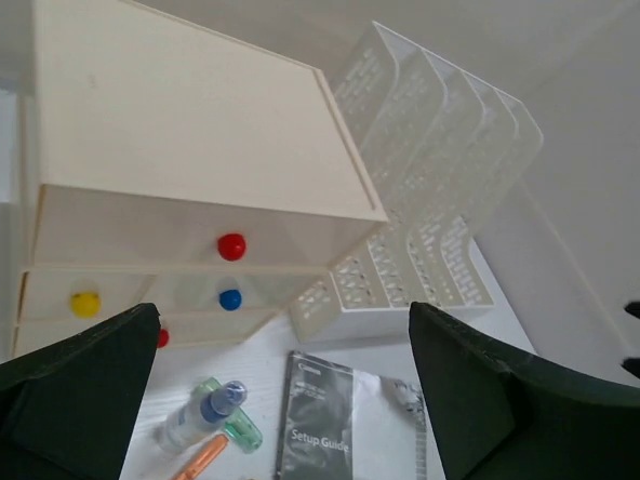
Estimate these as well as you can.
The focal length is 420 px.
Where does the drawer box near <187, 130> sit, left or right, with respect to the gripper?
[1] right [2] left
2
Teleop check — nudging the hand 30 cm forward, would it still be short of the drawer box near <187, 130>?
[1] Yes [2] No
2
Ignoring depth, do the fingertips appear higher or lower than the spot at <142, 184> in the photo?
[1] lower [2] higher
1
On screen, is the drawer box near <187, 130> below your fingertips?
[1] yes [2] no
2
